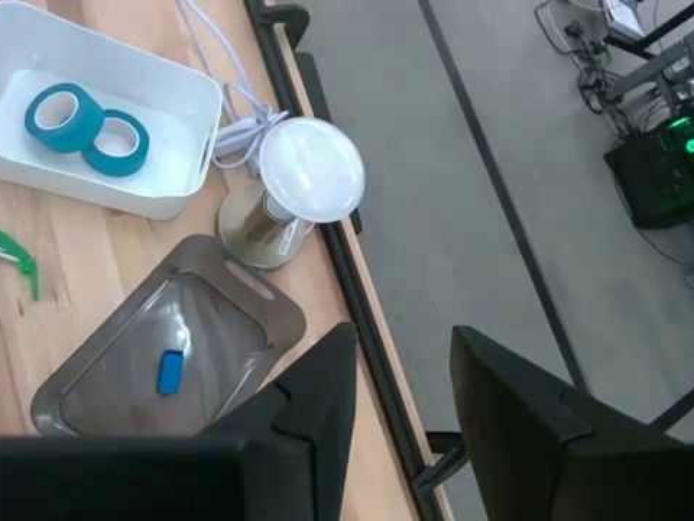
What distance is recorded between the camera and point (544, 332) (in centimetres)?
198.9

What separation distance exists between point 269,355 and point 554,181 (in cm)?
226.0

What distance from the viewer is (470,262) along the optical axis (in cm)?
192.2

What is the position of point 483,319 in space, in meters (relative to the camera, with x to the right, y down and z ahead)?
(0.546, 0.233, 1.852)

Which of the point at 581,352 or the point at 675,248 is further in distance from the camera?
the point at 675,248

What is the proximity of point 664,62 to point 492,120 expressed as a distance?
1.236m

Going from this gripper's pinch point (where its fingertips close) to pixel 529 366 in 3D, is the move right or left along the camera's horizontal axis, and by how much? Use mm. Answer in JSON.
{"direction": "right", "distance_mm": 18}

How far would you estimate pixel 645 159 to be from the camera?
100.59 inches

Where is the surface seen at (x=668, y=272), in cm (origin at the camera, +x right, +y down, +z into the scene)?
(184.0, 7.0, 260.4)

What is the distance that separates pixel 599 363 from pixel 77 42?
2263mm

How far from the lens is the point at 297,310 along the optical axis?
44.1 centimetres

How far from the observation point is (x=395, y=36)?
2162 millimetres

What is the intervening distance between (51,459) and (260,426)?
28 millimetres

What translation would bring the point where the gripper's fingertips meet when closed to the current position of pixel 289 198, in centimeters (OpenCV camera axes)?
(-5.9, -6.8, 26.8)

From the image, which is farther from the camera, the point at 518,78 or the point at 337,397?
the point at 518,78

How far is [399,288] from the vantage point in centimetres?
171.4

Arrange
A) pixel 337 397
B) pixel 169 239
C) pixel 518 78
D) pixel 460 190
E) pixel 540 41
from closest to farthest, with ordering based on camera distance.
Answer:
1. pixel 337 397
2. pixel 169 239
3. pixel 460 190
4. pixel 518 78
5. pixel 540 41

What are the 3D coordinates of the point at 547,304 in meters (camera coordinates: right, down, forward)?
(0.892, 0.196, 2.054)

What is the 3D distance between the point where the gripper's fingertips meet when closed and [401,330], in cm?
157.8

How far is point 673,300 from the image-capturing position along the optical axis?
253.3 cm

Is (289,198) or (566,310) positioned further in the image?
(566,310)

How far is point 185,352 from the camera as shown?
0.462 metres

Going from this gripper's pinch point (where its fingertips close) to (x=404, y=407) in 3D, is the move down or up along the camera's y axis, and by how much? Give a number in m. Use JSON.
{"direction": "down", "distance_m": 0.151}

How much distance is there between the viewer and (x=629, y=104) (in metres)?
2.957

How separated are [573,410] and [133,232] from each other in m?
0.480

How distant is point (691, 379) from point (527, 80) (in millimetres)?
1823

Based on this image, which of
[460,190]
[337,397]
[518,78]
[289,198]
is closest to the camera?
[337,397]
